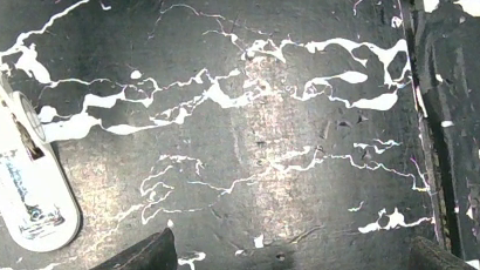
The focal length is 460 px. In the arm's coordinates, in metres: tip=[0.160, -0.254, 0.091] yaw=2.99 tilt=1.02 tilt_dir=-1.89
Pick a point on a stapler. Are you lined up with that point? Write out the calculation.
Stapler: at (16, 170)
Spot straight below the gripper: (248, 248)
Gap right in the picture ≈ -0.100 m
Gap up in the picture ≈ 0.030 m
Picture right, in the arm's axes = (cos(yaw), sin(yaw)) = (cos(2.99), sin(2.99)) = (-0.989, 0.151)
Picture up, in the arm's axes = (-sin(yaw), cos(yaw)) = (-0.151, -0.989)
Move = gap right × picture right + gap up × picture up = -0.100 × (-0.989, 0.151) + 0.030 × (-0.151, -0.989) = (0.094, -0.045) m
Target = tip + move = (0.160, -0.254) + (0.094, -0.045) = (0.254, -0.299) m
Distance to move = √(0.094² + (-0.045)²) = 0.104 m
Lined up (within 0.02 m)? 0.104 ≥ 0.02, so no
